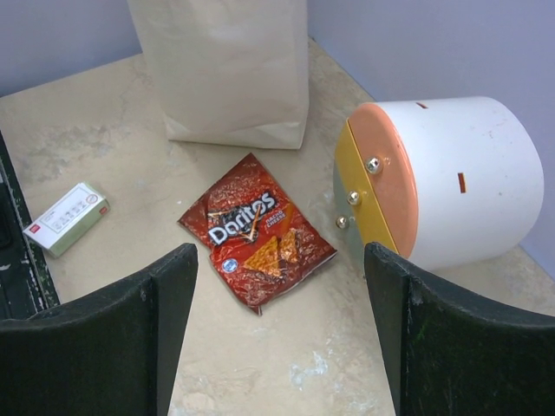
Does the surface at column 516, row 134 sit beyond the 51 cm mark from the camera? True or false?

False.

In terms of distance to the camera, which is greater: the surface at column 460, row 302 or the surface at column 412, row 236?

The surface at column 412, row 236.

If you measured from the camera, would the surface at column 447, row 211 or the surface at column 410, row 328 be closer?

The surface at column 410, row 328.

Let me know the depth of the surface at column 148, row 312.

9.6 cm.

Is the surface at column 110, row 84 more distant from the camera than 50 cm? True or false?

True.

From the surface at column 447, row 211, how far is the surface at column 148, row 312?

34.1 cm.

